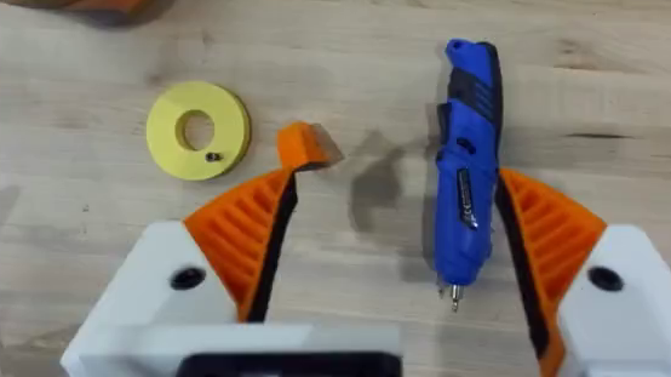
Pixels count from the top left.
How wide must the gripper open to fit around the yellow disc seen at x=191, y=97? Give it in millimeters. 92
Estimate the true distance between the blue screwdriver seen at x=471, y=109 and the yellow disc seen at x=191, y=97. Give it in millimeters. 245
